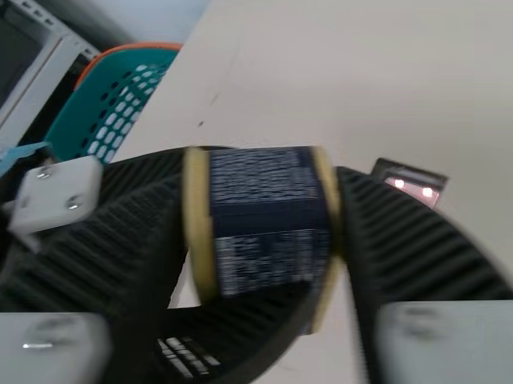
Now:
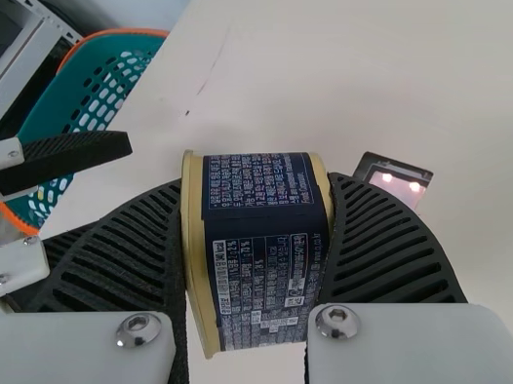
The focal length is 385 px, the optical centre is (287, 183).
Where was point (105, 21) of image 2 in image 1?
[121, 37]
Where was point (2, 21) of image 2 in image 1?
[23, 40]
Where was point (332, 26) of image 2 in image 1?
[342, 33]
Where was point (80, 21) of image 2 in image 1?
[97, 37]
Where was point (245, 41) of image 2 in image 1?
[256, 51]
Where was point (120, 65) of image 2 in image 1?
[136, 79]
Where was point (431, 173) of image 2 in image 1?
[446, 178]
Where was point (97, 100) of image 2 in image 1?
[114, 114]
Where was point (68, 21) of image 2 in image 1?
[86, 37]
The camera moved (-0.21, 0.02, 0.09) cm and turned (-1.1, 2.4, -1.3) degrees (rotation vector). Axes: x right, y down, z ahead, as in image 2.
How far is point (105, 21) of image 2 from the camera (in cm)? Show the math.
Match in image 1: (121, 37)
Lens distortion: small
Corrected for the turn = (121, 37) rotated by (1.1, -2.4, 1.3) degrees = (104, 22)
Disparity in x = 104 − 105 = -1 px, too small to triangulate
Depth by eye ≈ 116.8 cm
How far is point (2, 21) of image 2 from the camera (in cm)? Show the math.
Match in image 1: (23, 40)
Lens distortion: small
Corrected for the turn = (23, 40) rotated by (1.1, -2.4, 1.3) degrees = (0, 21)
Disparity in x = 0 − 2 = -2 px, too small to triangulate
Depth by eye ≈ 103.7 cm
